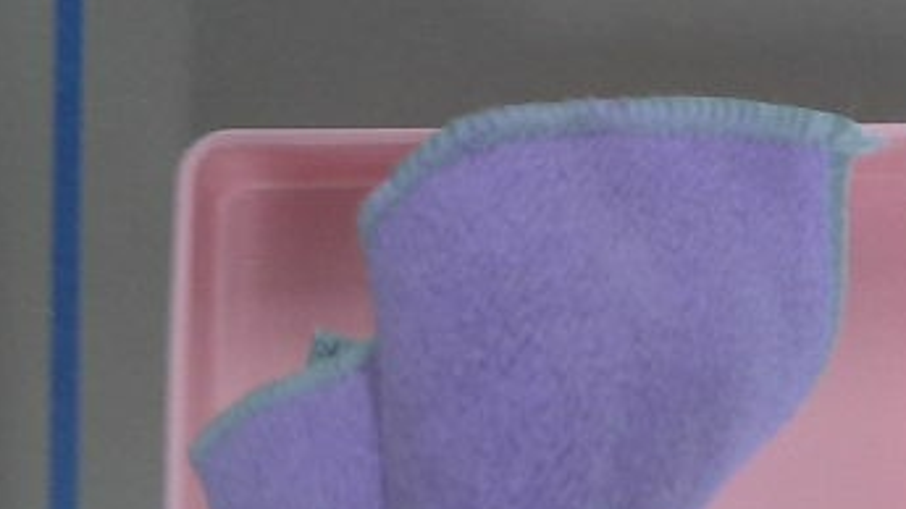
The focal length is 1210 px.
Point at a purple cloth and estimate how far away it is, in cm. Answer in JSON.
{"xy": [605, 276], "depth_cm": 18.3}
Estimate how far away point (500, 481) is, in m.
0.178
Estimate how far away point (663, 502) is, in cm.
17.8
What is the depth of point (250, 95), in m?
0.460
